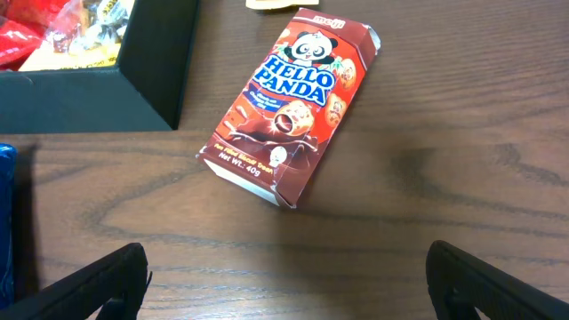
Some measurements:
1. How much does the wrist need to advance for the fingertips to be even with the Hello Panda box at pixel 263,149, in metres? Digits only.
0.092
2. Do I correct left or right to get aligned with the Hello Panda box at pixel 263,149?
left
